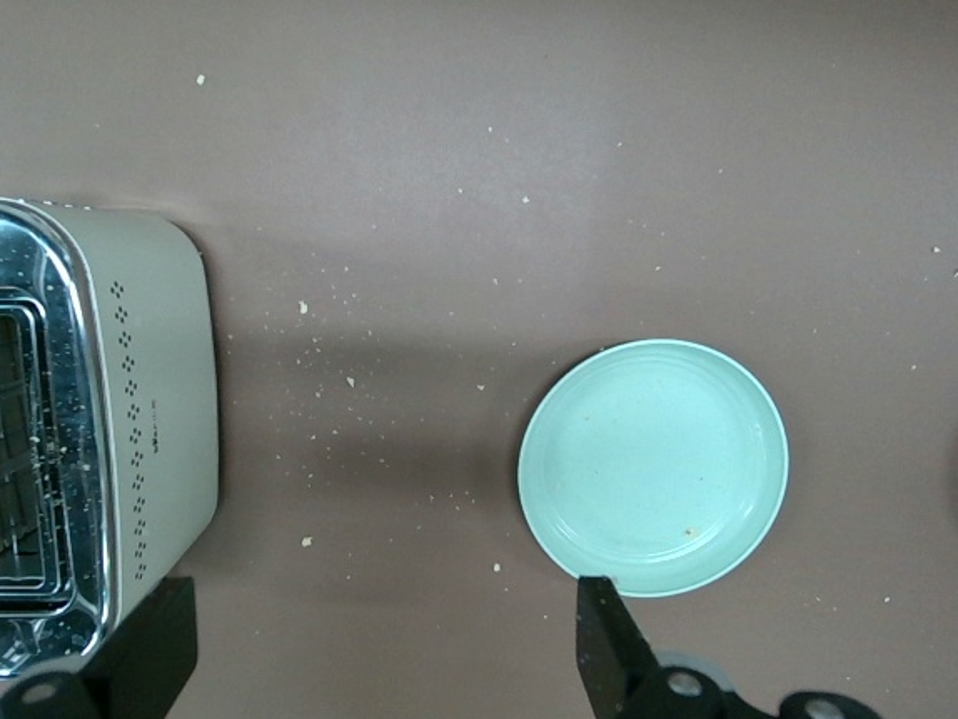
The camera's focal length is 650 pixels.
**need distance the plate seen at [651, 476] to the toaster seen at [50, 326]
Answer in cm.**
41.2 cm.

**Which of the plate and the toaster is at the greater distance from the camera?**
The plate.

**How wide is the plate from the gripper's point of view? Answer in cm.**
19.8 cm.

